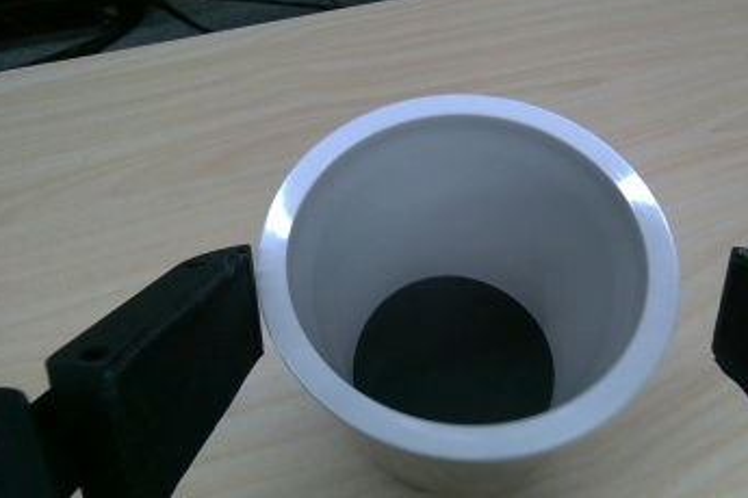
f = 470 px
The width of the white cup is 3.4 inches.
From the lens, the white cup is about 5.3 inches away.
